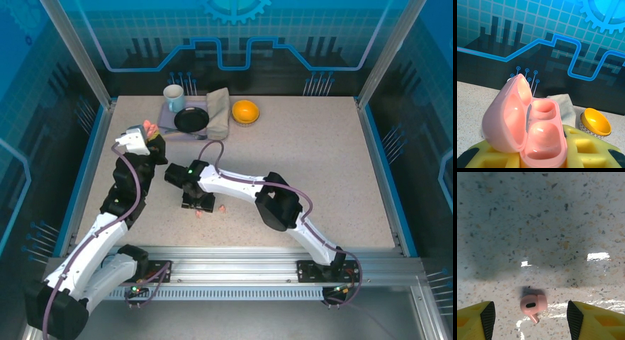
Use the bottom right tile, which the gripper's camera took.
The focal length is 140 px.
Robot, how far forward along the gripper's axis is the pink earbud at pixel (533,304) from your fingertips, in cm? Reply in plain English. Along where the gripper points, the separation between its tips and the pink earbud at pixel (533,304) is 0.9 cm.
